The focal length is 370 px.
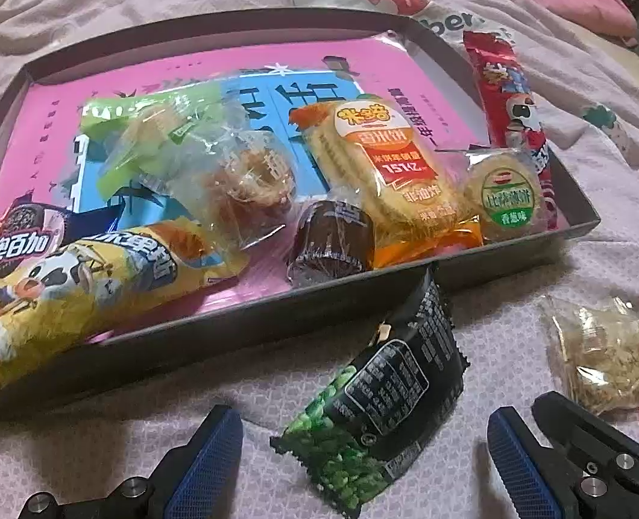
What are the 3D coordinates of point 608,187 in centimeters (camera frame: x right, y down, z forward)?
(20.8, -6.2, 21.0)

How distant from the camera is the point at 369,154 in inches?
5.87

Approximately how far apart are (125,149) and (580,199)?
21.5 cm

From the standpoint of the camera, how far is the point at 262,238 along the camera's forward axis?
128mm

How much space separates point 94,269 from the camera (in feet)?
0.28

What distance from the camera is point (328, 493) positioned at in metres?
0.10

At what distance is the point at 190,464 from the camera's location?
79 millimetres

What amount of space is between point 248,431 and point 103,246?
73mm

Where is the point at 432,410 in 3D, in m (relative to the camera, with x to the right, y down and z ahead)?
(0.034, 0.046, 0.103)

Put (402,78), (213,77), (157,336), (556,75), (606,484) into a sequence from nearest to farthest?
1. (606,484)
2. (157,336)
3. (213,77)
4. (402,78)
5. (556,75)

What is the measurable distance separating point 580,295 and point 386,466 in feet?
0.45

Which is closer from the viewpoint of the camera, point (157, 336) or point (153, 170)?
point (157, 336)

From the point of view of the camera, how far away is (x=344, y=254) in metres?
0.12

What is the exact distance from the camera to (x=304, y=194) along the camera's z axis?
0.16 metres

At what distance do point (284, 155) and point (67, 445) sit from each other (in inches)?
5.05

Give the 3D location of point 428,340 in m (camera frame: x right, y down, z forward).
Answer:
(0.031, 0.022, 0.100)

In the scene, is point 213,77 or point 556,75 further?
point 556,75

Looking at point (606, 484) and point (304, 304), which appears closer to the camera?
point (606, 484)

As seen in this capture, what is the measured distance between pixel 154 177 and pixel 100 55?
172 mm

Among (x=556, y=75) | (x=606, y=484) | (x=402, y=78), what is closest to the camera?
(x=606, y=484)

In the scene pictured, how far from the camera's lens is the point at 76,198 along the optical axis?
15.1 centimetres

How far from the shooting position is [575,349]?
0.439ft

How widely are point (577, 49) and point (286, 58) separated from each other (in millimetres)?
405
